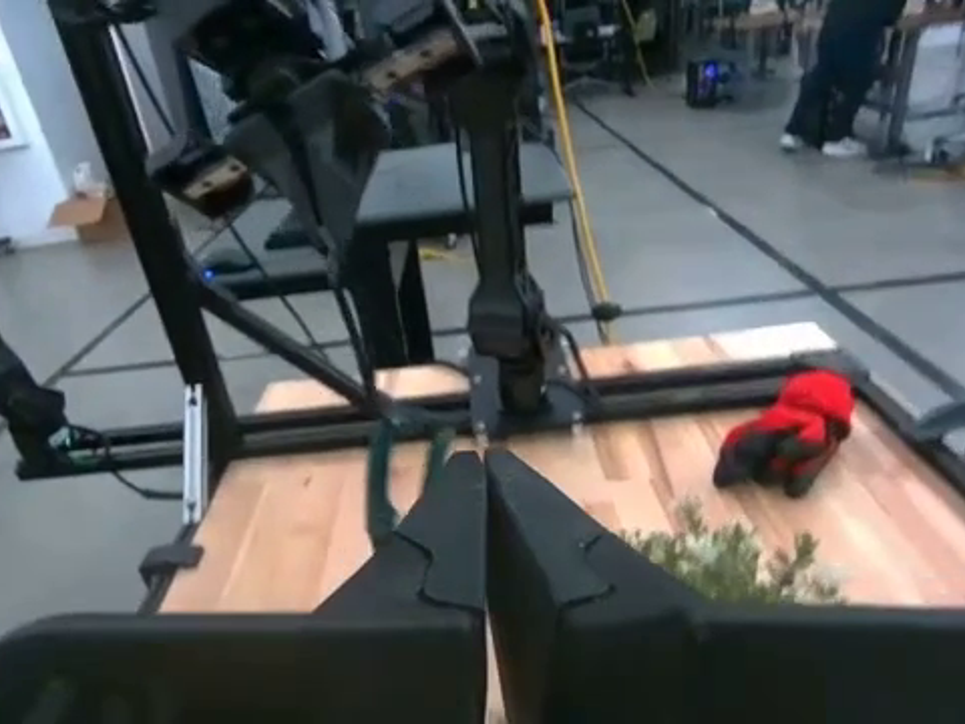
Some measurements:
Query: What vertical direction in the picture is the plant from the glove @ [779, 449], up or down?
Result: down
Query: Does the glove span less than 1 inch in width?
Result: no
Query: So to get the glove to the plant, are we moving it closer to the camera or farther from the camera?
Result: closer
Query: Which lateral direction should the glove be displaced in so that it is horizontally centred in the frame, the camera remaining stationary?
Result: left
Query: Would the plant need to be nudged right or left to be horizontally centred in the image?
Result: left
